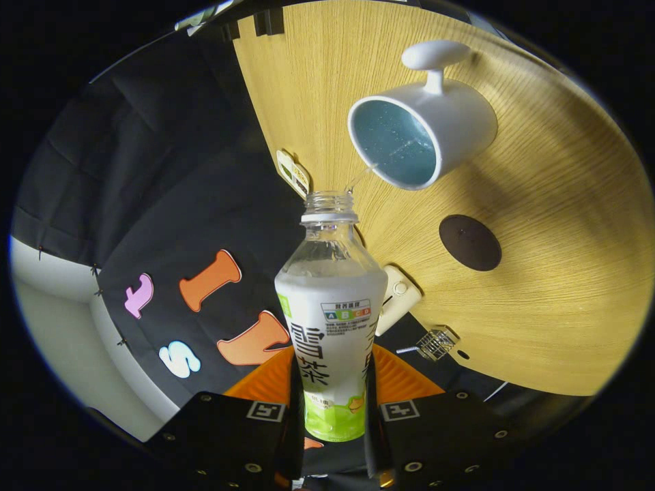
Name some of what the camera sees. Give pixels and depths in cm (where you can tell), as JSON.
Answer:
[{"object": "dark round coaster", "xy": [471, 243], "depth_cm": 27.7}, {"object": "cup", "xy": [424, 134]}, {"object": "bottle", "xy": [331, 328], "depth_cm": 8.8}, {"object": "wooden table", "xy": [561, 273]}]

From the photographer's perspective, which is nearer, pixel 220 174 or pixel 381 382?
pixel 381 382

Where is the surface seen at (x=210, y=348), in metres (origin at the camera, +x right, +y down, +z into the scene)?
(-0.455, 0.445, 0.688)

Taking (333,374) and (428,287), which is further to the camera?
(428,287)

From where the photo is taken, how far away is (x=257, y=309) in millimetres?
723

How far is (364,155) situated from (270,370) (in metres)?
0.176

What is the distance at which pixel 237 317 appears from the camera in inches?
28.32

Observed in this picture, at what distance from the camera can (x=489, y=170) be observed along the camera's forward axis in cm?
17.4

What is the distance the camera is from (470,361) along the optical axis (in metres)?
0.533

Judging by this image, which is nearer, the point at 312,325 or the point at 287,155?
the point at 312,325

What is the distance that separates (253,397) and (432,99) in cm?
20.4

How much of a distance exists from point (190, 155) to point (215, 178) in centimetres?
25.4

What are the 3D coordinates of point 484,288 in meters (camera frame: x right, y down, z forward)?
(0.270, 0.082, 0.311)

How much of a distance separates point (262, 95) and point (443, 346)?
867 mm

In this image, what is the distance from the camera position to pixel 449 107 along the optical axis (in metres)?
0.095

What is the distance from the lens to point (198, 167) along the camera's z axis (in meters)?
0.994

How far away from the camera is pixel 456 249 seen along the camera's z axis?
315 mm

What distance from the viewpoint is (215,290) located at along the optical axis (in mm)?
762
